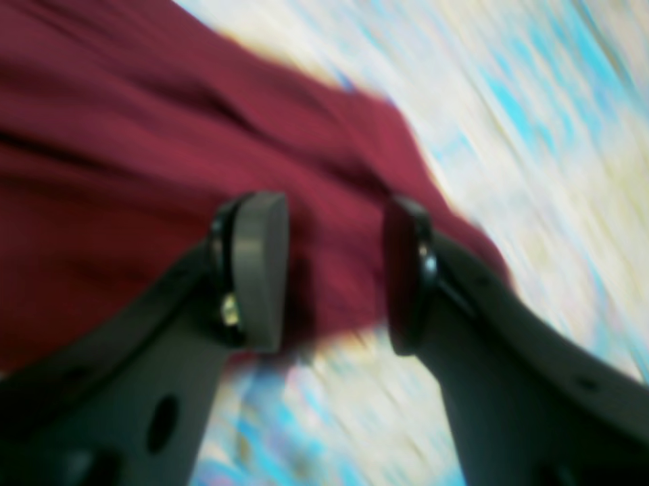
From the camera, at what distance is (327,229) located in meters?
0.196

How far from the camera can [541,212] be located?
0.720 feet

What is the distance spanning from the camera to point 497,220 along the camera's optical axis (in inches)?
8.44

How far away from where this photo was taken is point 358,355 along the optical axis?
190 mm

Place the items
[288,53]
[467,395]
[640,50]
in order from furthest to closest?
[640,50]
[288,53]
[467,395]

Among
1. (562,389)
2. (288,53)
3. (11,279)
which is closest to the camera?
(562,389)

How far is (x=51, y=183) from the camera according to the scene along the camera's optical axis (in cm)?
17.9

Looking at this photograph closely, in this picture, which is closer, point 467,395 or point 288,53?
point 467,395

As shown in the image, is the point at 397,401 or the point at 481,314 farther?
the point at 397,401

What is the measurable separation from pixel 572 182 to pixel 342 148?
148mm

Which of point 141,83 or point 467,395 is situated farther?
point 141,83

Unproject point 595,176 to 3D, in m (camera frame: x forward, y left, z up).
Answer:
(0.230, -0.170, 0.042)

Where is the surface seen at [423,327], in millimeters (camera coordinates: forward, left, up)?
(92, -25, -21)

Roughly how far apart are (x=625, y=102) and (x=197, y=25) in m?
0.276

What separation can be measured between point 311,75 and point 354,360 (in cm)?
16.1

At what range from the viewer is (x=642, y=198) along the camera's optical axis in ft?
0.761

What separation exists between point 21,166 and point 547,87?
11.86 inches

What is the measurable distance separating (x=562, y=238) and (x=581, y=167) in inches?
1.96

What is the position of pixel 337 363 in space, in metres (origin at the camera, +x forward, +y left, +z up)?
(0.187, -0.007, -0.061)

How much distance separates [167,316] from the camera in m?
0.071

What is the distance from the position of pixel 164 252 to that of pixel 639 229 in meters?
0.277

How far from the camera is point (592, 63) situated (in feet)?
0.806

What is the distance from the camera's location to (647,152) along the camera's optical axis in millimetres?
239
